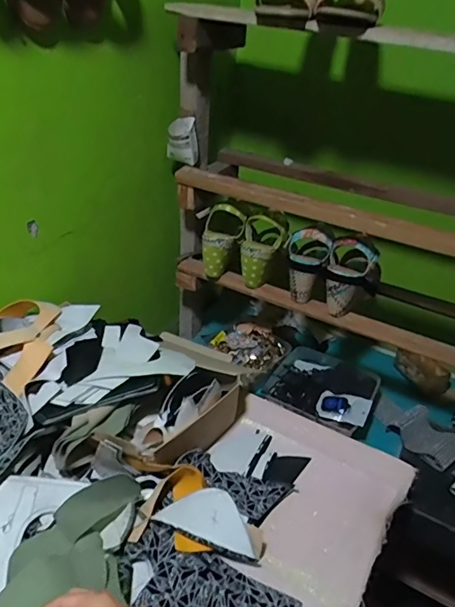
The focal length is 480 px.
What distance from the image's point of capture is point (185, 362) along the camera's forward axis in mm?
736

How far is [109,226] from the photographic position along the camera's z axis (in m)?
0.941

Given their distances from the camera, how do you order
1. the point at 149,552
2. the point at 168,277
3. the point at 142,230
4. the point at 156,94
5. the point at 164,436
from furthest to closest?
the point at 168,277, the point at 142,230, the point at 156,94, the point at 164,436, the point at 149,552

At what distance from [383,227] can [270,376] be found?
15.86 inches

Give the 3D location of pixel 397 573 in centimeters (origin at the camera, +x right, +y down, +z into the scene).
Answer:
(40.3, 63.8, 113.9)

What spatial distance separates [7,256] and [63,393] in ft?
0.759

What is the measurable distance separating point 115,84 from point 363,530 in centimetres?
79.4

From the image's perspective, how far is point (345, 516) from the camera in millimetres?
683

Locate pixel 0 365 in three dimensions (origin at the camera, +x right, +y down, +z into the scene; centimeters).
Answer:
(-32.0, 8.8, 67.9)

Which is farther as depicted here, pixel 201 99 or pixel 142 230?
pixel 142 230

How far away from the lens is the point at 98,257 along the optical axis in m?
0.923

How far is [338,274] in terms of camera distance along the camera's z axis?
0.848 m

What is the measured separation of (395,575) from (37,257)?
42.23 inches

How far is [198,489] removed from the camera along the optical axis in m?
0.625

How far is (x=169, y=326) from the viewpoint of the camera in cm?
120.6

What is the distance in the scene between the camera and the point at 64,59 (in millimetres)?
703

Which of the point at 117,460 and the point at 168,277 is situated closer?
the point at 117,460

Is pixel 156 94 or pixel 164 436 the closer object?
pixel 164 436

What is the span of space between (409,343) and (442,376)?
33.1cm

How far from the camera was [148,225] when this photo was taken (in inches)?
42.28

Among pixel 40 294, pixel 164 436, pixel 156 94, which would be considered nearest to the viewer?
pixel 164 436

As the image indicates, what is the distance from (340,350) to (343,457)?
0.506 metres

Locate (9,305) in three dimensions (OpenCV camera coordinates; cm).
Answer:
(-33.6, 0.3, 74.0)
